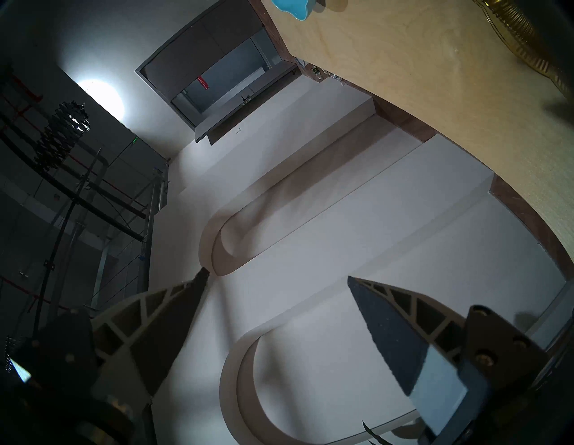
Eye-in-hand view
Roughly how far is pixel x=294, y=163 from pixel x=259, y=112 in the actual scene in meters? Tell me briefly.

1.70 meters or so.

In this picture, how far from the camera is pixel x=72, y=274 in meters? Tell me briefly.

Maybe 3.22 meters.

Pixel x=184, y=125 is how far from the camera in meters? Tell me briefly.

Somewhere near 3.96 meters.

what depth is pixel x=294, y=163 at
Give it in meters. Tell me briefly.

Around 2.16 meters.

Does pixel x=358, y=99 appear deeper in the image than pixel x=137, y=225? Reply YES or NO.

NO

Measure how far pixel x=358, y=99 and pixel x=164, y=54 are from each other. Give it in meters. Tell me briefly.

About 3.09 meters.

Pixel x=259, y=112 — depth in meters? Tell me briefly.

Its depth is about 3.33 meters.

